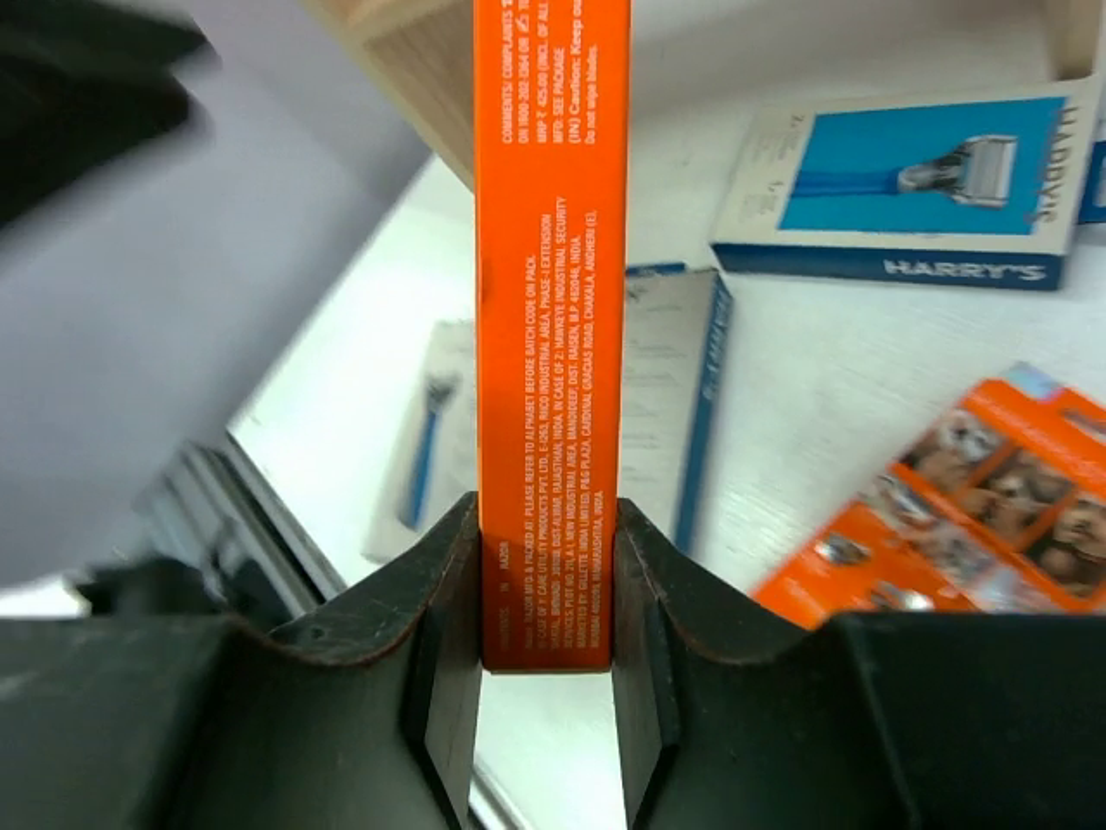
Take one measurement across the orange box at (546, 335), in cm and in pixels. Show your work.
Physical size ~ 2.4 cm
Edges: (477, 335), (621, 335)
Size in the image = 621 - 477 = 144 px
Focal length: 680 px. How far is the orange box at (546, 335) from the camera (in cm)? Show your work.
Depth = focal length * physical size / size in the image = 680 * 2.4 / 144 = 11.3 cm
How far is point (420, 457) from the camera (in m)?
0.48
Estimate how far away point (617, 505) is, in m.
0.13
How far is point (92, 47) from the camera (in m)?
0.23
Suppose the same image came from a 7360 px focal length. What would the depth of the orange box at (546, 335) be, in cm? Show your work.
Depth = focal length * physical size / size in the image = 7360 * 2.4 / 144 = 122.7 cm
